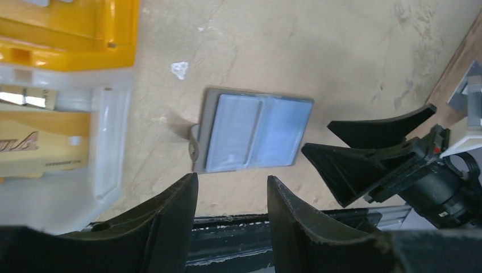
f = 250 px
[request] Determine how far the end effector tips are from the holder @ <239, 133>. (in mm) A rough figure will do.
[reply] 143 mm
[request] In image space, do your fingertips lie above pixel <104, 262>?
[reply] yes
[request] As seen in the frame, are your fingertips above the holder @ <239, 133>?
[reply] no
